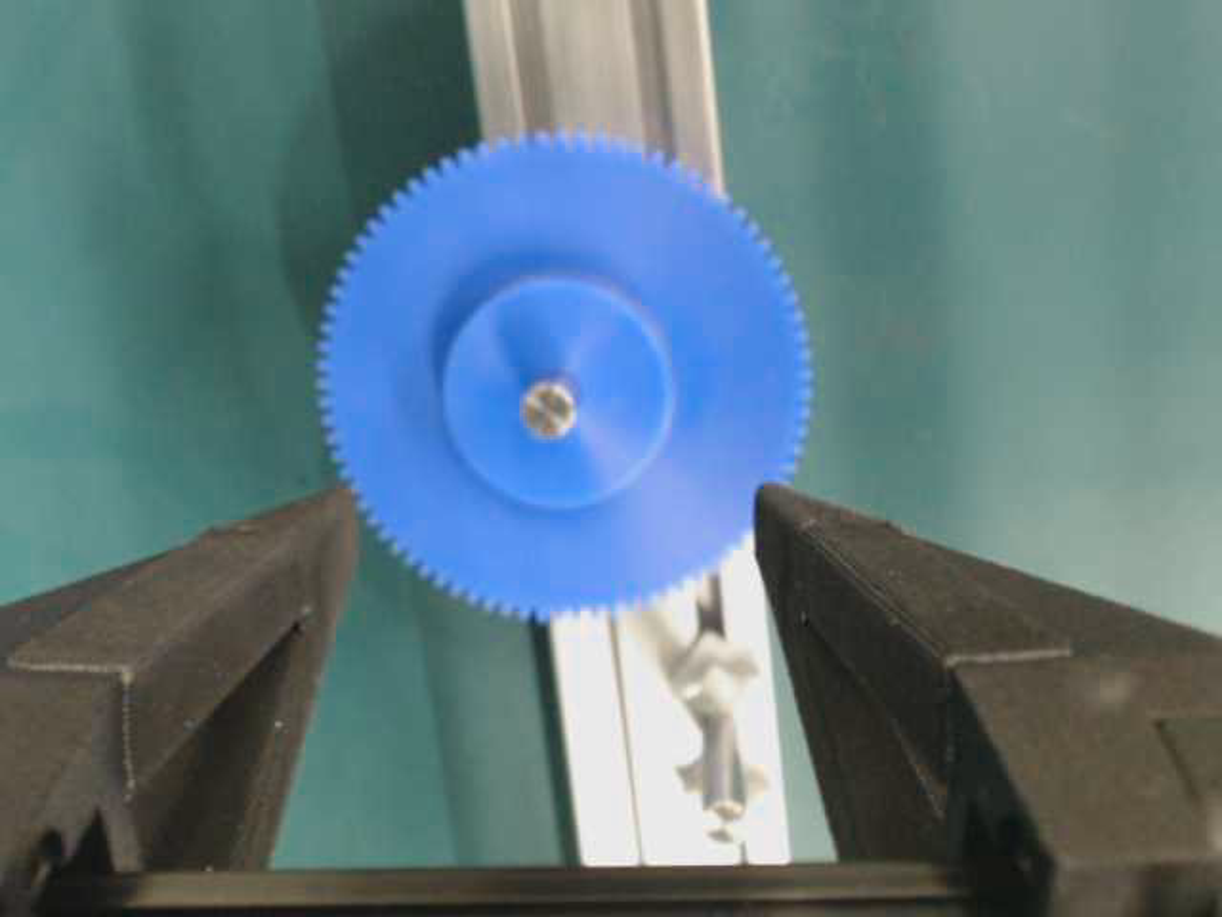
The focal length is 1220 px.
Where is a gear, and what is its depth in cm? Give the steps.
Position in the image: (568, 373)
Edge pixels: (321, 411), (804, 336)
Size in the image = sqrt((804 - 321)**2 + (411 - 336)**2) = 489 px
Real size ~ 12.8 cm
Depth = focal length * real size / size in the image = 1220 * 12.8 / 489 = 31.9 cm
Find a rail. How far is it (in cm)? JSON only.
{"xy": [594, 79], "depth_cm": 31.8}
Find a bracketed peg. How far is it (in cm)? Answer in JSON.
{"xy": [716, 734], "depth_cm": 34.8}
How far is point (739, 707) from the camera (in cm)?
34.9
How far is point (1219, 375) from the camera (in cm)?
34.8
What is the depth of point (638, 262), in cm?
30.3
